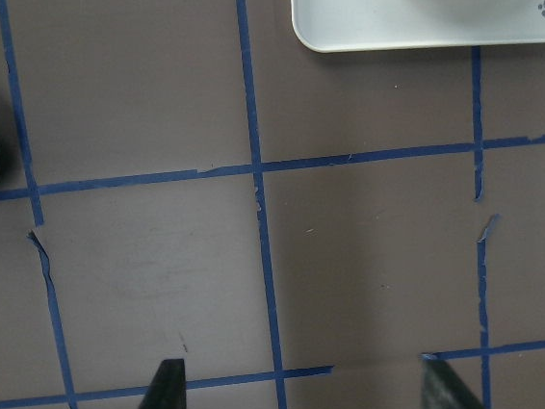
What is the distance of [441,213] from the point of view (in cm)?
49.1

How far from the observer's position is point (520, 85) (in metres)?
0.48

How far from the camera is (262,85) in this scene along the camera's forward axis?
1.547 feet

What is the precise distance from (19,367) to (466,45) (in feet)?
1.97

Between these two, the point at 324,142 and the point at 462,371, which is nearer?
the point at 324,142

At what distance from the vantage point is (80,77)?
1.518 ft

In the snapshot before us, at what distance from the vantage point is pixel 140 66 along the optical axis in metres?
0.46

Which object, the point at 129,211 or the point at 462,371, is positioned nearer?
the point at 129,211

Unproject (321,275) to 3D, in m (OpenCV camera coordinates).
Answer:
(0.054, 0.080, 0.498)

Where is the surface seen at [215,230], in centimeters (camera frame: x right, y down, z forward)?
(-6.3, 2.9, 48.8)

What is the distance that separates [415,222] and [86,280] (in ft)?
1.21

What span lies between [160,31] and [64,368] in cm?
38.5

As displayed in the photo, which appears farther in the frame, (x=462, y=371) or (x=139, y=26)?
(x=462, y=371)

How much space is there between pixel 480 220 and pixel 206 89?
0.33 m

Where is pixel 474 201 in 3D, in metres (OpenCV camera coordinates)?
(0.220, -0.003, 0.490)

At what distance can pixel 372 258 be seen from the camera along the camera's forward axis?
0.50 metres

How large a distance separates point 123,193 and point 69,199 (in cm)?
5.8

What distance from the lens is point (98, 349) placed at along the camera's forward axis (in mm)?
498

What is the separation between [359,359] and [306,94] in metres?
0.30

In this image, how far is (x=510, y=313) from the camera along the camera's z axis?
51.0 centimetres

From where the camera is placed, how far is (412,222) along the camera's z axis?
1.614 feet
